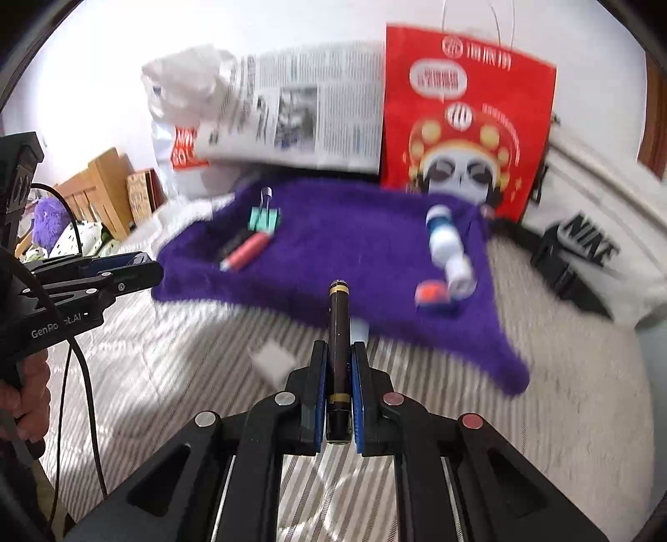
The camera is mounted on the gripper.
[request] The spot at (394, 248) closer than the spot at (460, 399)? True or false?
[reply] false
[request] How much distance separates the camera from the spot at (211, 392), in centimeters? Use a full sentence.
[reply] Measured from the camera, the spot at (211, 392) is 18.4 cm away.
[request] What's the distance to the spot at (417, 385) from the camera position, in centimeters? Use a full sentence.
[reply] The spot at (417, 385) has a depth from the camera of 18.7 cm.
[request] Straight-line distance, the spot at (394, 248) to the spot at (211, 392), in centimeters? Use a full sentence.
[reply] From the spot at (394, 248) to the spot at (211, 392) it is 24.5 cm.
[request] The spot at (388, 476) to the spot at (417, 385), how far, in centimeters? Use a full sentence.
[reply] The actual distance between the spot at (388, 476) and the spot at (417, 385) is close to 7.6 cm.
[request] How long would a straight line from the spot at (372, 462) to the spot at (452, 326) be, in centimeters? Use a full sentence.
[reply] Between the spot at (372, 462) and the spot at (452, 326), the distance is 11.8 cm.
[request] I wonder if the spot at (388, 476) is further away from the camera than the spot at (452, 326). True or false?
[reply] false
